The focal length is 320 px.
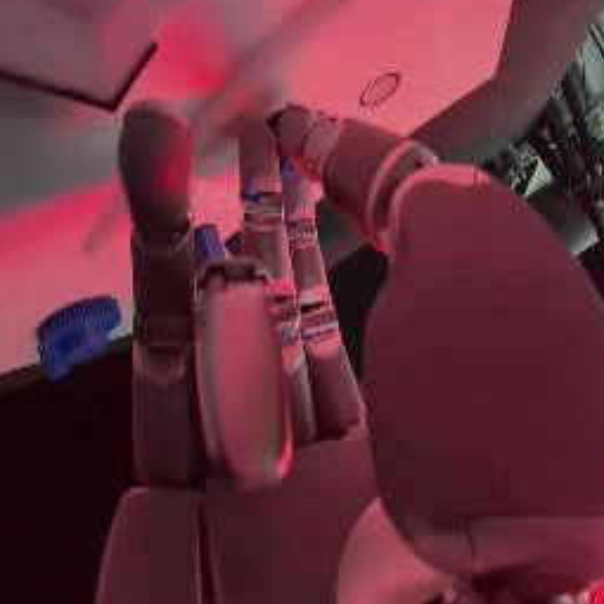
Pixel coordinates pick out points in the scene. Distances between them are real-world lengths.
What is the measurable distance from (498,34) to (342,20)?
12.8cm

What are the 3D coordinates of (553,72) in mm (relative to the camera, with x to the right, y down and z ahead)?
(273, -203, 239)

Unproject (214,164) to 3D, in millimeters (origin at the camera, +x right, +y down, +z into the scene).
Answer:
(-41, -48, 136)

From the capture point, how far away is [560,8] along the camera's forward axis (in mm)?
129

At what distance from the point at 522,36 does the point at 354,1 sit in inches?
6.47

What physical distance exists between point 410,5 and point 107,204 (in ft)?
0.469

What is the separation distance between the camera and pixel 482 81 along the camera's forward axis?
194 mm

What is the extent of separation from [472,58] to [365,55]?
100 millimetres

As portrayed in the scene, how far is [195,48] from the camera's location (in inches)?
3.11

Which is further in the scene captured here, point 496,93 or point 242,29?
point 496,93

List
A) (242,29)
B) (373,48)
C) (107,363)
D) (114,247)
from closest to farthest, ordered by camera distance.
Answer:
(242,29) < (373,48) < (114,247) < (107,363)

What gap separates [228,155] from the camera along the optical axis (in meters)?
0.135

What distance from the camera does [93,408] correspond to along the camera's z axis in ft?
1.192

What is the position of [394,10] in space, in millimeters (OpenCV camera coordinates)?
(32, -90, 97)

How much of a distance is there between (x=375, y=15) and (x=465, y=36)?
7.8cm

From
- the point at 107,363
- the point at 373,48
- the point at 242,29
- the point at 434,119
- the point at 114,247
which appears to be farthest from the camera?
the point at 107,363

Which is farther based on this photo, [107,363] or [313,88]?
[107,363]

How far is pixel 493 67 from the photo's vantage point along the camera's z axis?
18.0cm

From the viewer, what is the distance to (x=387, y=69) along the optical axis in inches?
5.13

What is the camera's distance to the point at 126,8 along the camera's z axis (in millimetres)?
47

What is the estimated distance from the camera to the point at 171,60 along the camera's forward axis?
79 mm

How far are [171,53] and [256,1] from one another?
2.7 cm

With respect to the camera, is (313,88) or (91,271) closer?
(313,88)
